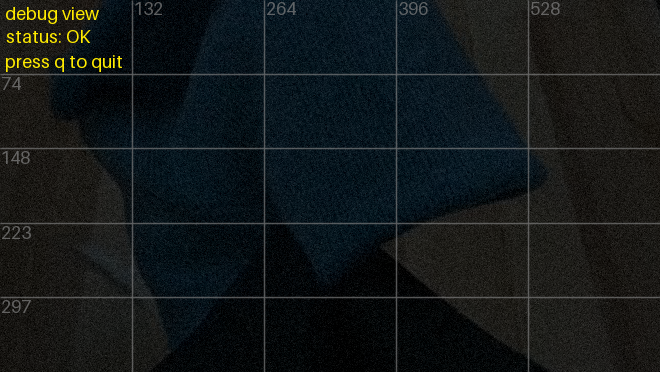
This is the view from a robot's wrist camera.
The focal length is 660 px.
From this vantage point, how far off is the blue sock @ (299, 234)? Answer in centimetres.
8.9 centimetres
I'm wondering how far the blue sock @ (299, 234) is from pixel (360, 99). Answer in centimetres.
2.0 centimetres
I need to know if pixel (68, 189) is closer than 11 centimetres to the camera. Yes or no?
no
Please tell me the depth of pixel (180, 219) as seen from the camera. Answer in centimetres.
11.1 centimetres
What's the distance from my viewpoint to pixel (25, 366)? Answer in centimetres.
22.5 centimetres
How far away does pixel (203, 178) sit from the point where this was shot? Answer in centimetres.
10.5 centimetres
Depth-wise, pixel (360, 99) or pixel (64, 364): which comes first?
pixel (360, 99)
